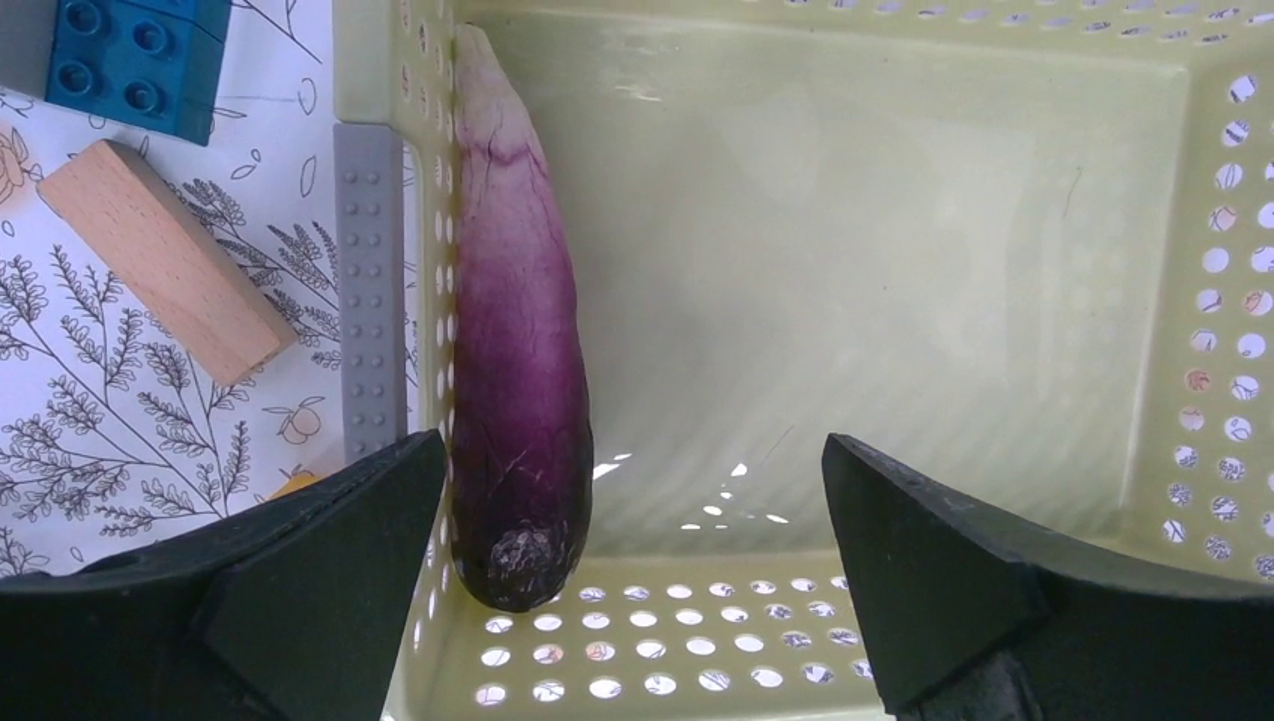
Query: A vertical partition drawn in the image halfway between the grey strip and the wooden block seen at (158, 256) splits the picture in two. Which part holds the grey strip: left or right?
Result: right
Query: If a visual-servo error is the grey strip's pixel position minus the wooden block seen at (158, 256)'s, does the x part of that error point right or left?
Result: right
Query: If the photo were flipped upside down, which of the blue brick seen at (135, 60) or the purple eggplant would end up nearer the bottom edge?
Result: the blue brick
